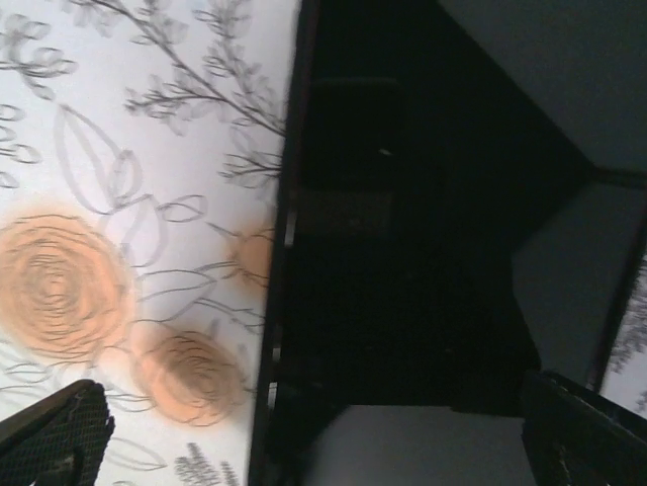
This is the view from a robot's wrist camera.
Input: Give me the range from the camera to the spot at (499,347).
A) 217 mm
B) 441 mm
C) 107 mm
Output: C) 107 mm
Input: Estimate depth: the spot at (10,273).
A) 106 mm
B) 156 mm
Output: A) 106 mm
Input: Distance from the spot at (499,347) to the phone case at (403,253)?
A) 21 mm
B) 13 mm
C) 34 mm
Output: C) 34 mm
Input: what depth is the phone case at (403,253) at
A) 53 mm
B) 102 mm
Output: B) 102 mm
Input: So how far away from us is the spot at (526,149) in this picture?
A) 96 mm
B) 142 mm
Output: A) 96 mm
